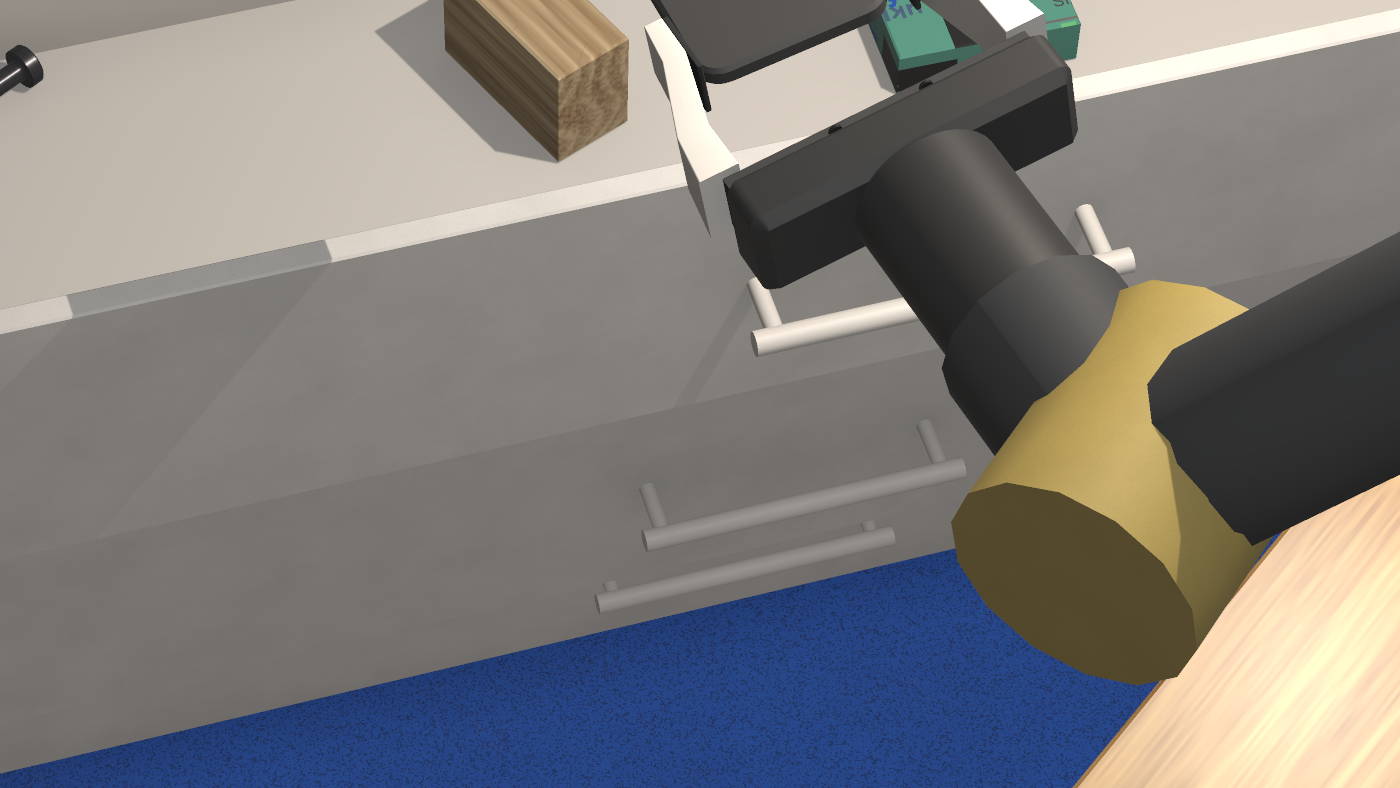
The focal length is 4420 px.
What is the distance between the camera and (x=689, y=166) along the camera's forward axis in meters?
1.448

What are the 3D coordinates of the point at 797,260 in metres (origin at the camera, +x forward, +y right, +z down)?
(1.441, 0.032, -0.044)

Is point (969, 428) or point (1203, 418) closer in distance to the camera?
point (1203, 418)

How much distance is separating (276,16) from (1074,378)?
731 millimetres

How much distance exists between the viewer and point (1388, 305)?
1.276m

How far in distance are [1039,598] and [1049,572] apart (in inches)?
0.62

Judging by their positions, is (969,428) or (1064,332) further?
(969,428)

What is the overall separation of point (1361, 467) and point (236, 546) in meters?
0.900

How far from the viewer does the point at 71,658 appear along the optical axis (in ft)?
6.984

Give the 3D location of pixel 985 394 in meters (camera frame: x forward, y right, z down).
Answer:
(1.372, 0.089, 0.000)

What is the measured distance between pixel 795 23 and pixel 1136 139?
1.164ft

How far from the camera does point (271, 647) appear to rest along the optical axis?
217.2cm

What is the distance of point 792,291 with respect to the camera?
5.989 ft

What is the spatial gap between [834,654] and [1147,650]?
107.5cm

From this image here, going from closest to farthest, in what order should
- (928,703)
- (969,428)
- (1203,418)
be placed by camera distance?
(1203,418) < (969,428) < (928,703)

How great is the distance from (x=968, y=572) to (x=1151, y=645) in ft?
0.209

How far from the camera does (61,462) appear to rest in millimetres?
1771

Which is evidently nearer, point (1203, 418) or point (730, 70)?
point (1203, 418)

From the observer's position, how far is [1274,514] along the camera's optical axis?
1.319m

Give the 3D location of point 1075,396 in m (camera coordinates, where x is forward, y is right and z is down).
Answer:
(1.337, 0.114, 0.001)

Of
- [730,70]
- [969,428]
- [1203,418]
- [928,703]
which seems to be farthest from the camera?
[928,703]

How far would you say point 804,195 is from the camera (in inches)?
56.11

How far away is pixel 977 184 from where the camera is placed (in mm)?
1409
